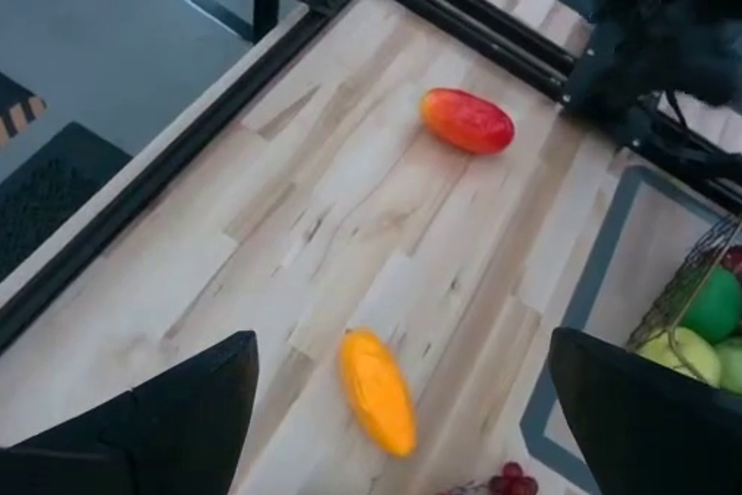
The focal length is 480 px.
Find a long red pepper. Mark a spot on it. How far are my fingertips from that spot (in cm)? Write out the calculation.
Where the fingertips would meet: at (404, 352), depth ~ 11.0 cm
Long red pepper: at (467, 121), depth ~ 53.8 cm
Ahead = object depth - fingertip depth = 53.8 - 11.0 = 42.8 cm
Right of the fingertips ~ 11.2 cm
Down from the fingertips ~ -18.7 cm
Distance = sqrt(ahead**2 + right**2 + down**2) = sqrt(42.8**2 + 11.2**2 + (-18.7)**2) = 48.0 cm
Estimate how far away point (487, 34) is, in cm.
65.3
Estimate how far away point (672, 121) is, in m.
0.650
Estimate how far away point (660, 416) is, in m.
0.072
